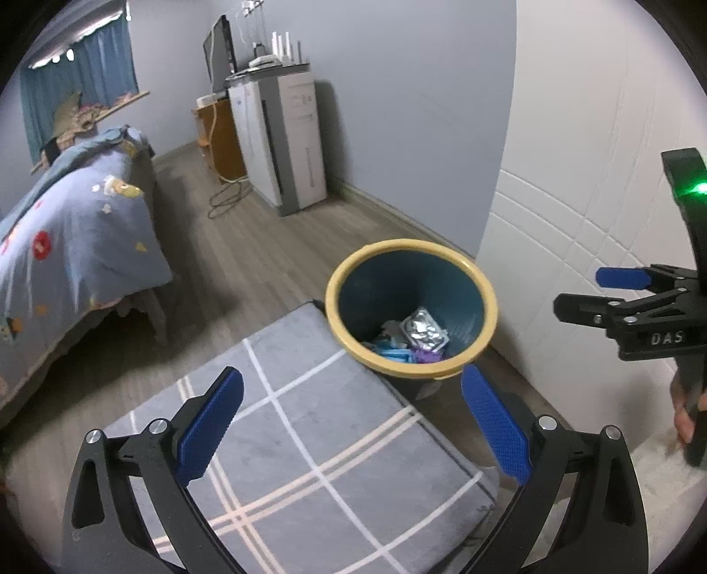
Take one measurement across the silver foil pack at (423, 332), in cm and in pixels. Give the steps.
True size ≈ 9.7 cm
Edge pixels: (408, 316), (439, 350)
Size in pixels = sqrt((439 - 408)^2 + (350 - 316)^2) = 46 px
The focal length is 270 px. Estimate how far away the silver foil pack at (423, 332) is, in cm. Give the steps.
Depth = focal length * true size / size in pixels = 270 * 9.7 / 46 = 56.9 cm
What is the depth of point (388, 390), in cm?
33.0
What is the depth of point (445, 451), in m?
0.269
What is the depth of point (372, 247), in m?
0.469
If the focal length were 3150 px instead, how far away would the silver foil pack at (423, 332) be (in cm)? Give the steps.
Depth = focal length * true size / size in pixels = 3150 * 9.7 / 46 = 664.2 cm
